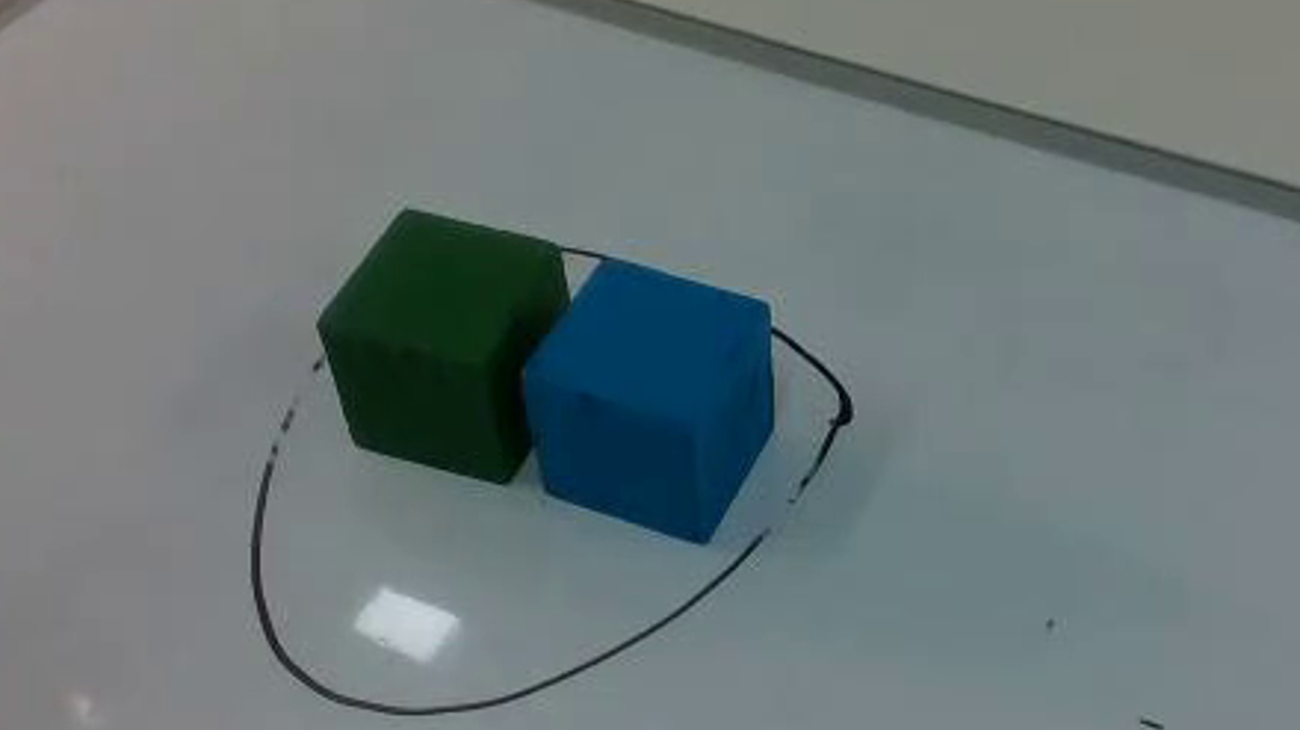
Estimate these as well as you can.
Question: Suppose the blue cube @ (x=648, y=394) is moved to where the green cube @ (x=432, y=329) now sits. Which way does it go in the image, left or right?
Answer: left

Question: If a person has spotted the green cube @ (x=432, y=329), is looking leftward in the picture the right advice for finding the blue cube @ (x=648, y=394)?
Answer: no

